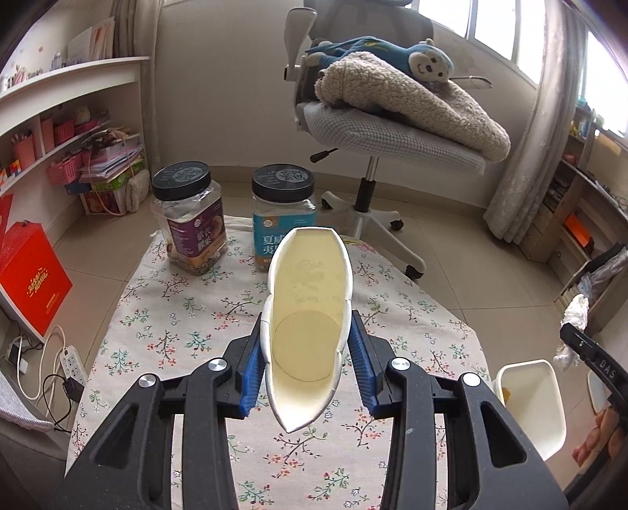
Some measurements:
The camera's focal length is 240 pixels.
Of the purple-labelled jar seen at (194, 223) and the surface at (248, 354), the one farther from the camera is the purple-labelled jar seen at (194, 223).
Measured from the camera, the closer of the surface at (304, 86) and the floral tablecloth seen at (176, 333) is the floral tablecloth seen at (176, 333).
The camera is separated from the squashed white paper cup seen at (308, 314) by 109 mm.
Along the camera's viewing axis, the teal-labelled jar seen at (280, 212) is 328 mm out.
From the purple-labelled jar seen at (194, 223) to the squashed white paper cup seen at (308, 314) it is 276 mm.
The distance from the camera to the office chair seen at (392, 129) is 385 mm.
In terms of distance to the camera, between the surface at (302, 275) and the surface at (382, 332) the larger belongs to the surface at (382, 332).
